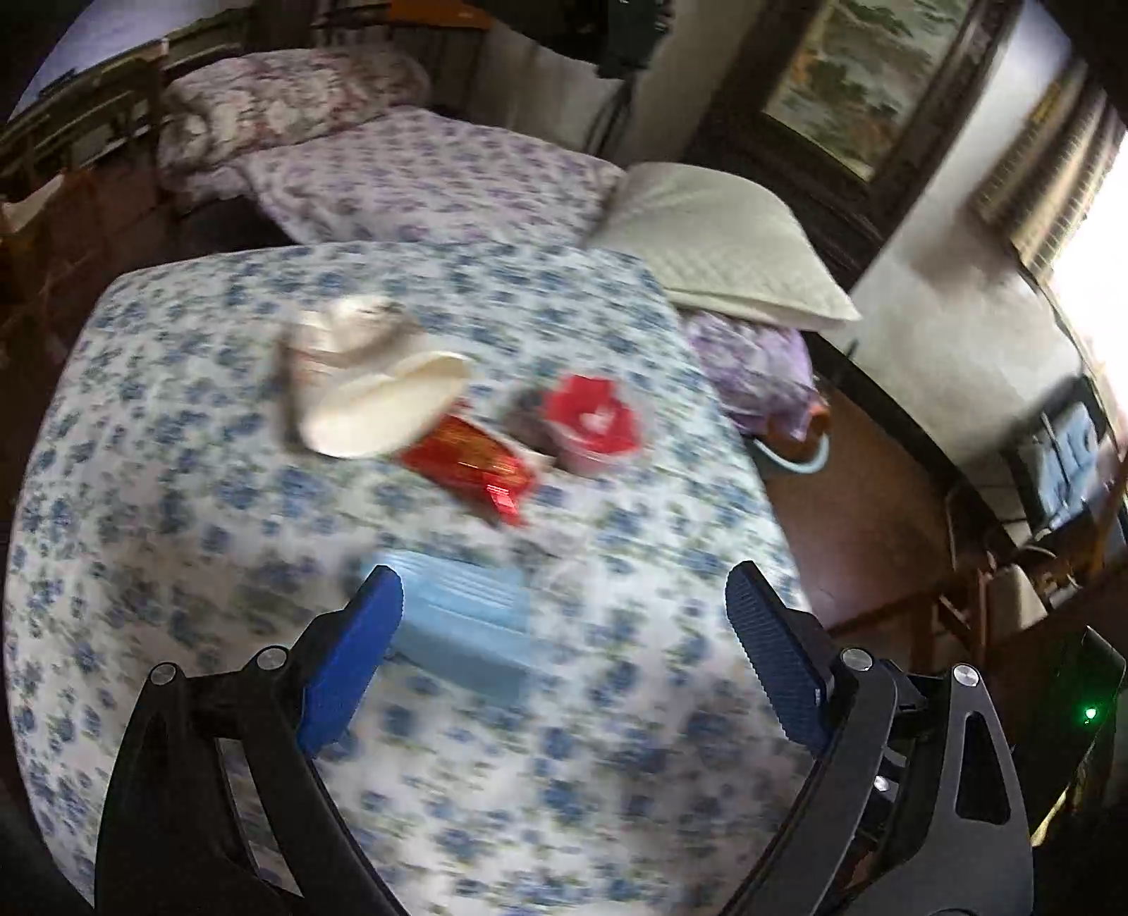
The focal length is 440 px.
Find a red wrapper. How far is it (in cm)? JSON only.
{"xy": [473, 465], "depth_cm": 18.6}
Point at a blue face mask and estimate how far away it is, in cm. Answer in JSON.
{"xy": [466, 627], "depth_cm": 13.9}
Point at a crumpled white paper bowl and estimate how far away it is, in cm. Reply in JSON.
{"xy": [367, 394], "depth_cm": 16.9}
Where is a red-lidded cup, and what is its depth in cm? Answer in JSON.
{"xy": [596, 423], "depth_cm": 21.1}
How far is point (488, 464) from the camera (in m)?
0.19
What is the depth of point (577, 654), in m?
0.17
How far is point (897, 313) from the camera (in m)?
1.10
